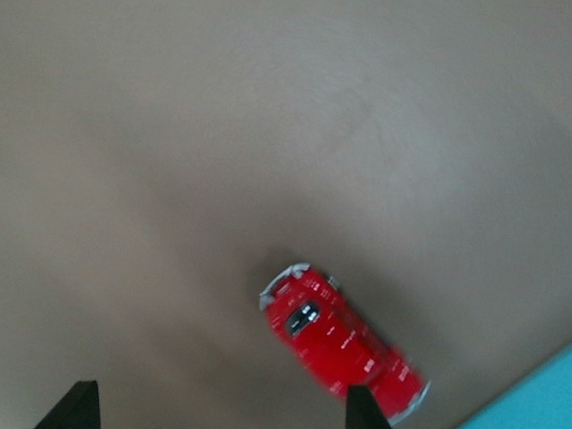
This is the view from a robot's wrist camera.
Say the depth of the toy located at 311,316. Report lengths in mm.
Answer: 229 millimeters.
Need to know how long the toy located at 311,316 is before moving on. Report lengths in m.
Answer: 0.107 meters.
